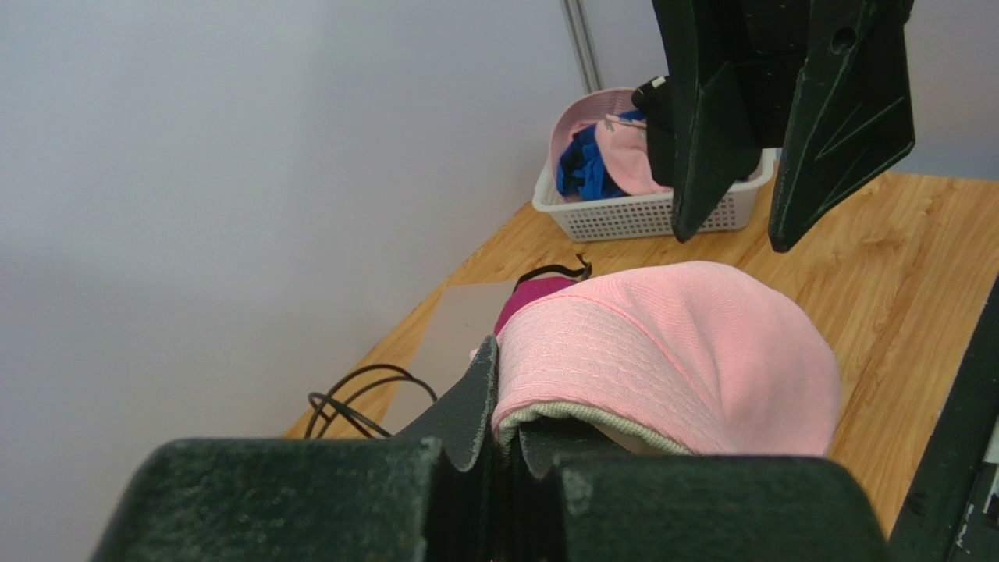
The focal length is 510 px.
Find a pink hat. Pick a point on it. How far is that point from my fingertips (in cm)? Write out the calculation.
Where the fingertips would meet: at (504, 350), depth ≈ 14.9 cm
Pink hat: at (619, 133), depth ≈ 78.9 cm
Ahead = object depth - fingertip depth = 78.9 - 14.9 = 64.0 cm
Right of the fingertips ≈ 17.6 cm
Down from the fingertips ≈ -25.6 cm
Total distance = √(ahead² + right² + down²) = √(64.0² + 17.6² + (-25.6)²) = 71.1 cm
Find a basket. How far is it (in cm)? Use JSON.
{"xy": [626, 217], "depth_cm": 77.4}
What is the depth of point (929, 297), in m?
0.573
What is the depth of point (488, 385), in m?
0.105
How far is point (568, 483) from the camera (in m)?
0.034
